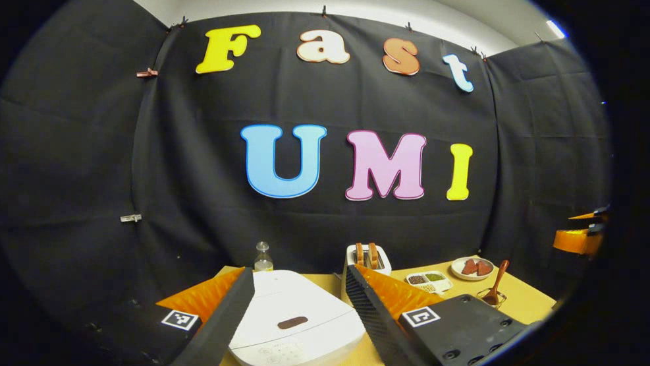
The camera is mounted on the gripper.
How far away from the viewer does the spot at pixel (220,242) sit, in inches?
30.3 inches.
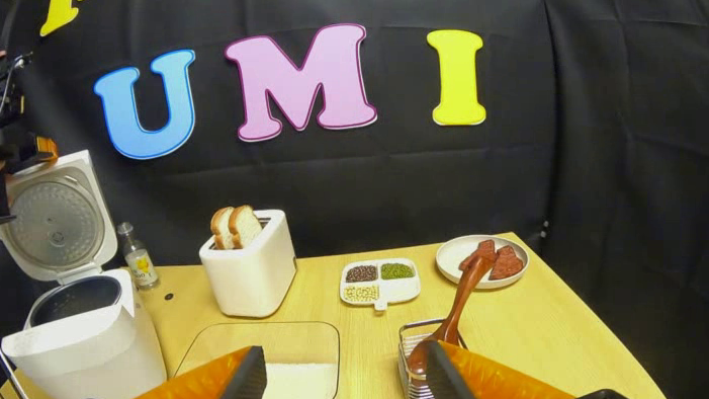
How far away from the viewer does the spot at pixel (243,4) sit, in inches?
26.5 inches.
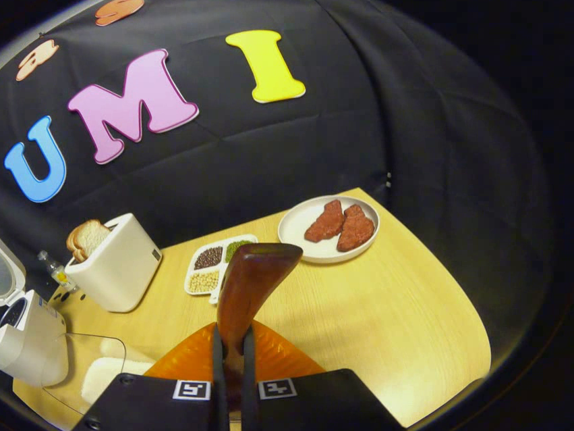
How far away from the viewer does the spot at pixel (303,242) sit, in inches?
16.3 inches.
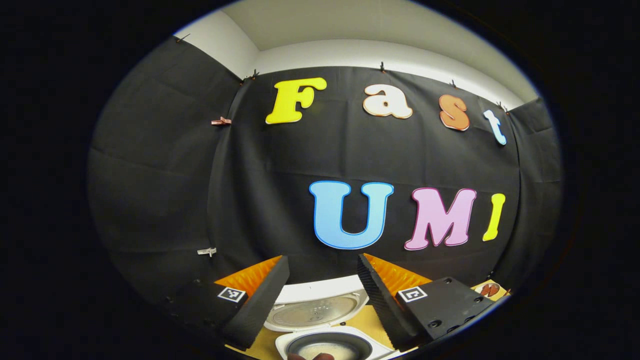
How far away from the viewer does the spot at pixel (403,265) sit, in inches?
21.0 inches.
